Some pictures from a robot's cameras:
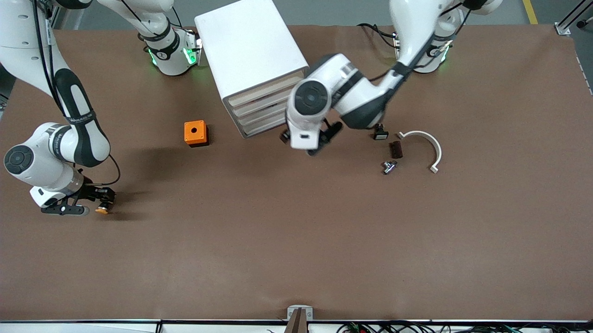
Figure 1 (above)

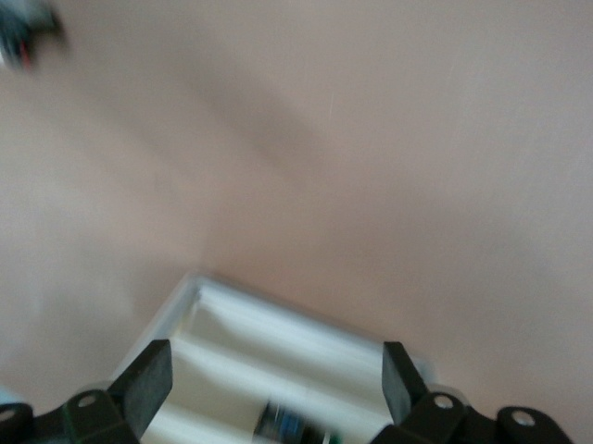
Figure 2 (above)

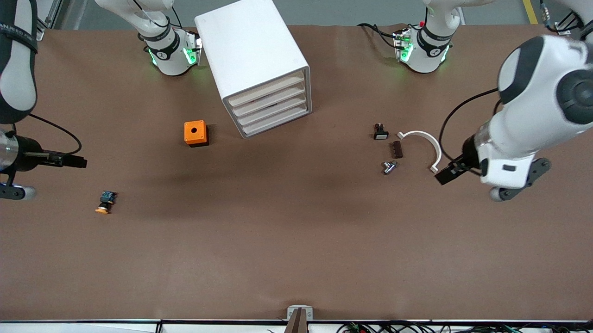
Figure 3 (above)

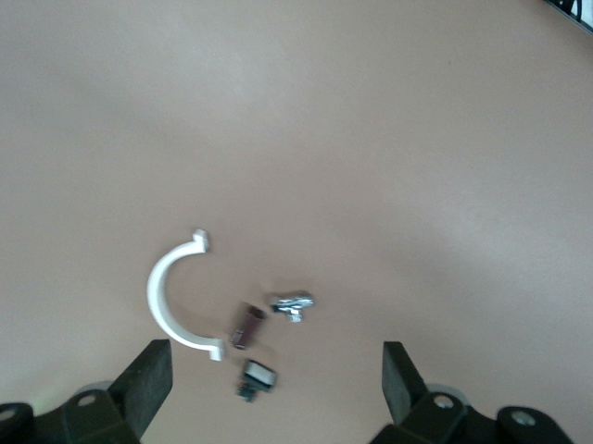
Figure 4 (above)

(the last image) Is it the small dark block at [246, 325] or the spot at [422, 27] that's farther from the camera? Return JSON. {"result": "small dark block at [246, 325]"}
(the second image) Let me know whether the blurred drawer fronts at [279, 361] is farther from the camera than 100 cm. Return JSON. {"result": false}
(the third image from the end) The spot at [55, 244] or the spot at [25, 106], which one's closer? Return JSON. {"result": "spot at [25, 106]"}
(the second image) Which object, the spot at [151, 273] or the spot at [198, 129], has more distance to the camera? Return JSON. {"result": "spot at [151, 273]"}
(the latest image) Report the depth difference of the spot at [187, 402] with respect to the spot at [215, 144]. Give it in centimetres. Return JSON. {"result_cm": 8.8}
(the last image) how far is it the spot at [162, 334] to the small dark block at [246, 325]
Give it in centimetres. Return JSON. {"result_cm": 14.3}
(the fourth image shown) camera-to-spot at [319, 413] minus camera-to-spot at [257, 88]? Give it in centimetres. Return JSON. {"result_cm": 9.5}
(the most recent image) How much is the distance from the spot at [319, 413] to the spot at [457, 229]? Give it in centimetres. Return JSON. {"result_cm": 35.8}
